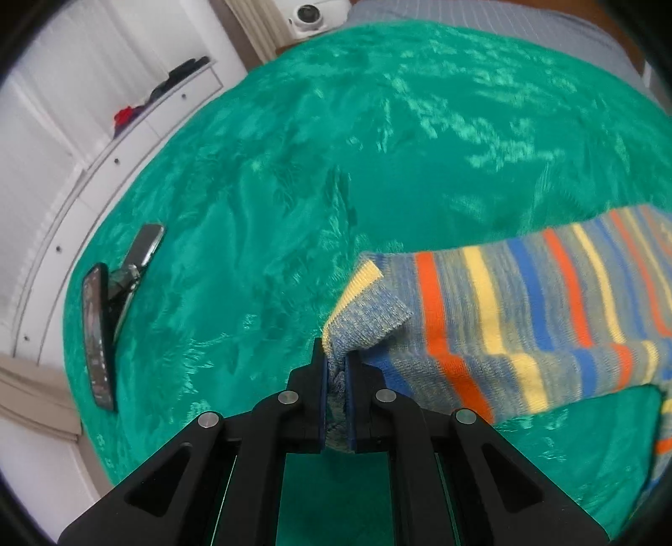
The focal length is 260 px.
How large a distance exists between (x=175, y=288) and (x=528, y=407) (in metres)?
0.217

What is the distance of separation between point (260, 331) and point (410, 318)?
0.076m

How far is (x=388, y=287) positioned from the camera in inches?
3.98

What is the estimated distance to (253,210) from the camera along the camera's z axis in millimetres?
174

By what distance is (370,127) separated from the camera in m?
0.185

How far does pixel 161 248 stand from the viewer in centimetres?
19.6

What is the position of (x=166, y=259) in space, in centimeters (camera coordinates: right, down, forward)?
(-14.0, -1.7, 18.5)

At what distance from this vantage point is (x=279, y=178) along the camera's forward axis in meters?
0.183

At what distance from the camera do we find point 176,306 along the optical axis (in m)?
0.156

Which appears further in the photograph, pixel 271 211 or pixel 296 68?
pixel 296 68

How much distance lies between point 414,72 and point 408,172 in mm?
215

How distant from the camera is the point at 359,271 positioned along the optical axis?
0.112 meters

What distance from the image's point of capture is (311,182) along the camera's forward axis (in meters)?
0.169

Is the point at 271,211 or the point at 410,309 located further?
the point at 271,211

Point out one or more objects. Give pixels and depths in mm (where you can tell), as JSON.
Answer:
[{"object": "dark phone", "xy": [99, 336]}, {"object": "striped knitted sweater", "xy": [517, 319], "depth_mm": 81}, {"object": "green patterned bedspread", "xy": [294, 168], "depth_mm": 183}]

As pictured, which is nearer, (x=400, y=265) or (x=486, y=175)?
(x=400, y=265)

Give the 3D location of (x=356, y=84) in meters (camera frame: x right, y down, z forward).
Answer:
(0.028, -0.229, 0.243)

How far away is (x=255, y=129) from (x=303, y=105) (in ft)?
0.197
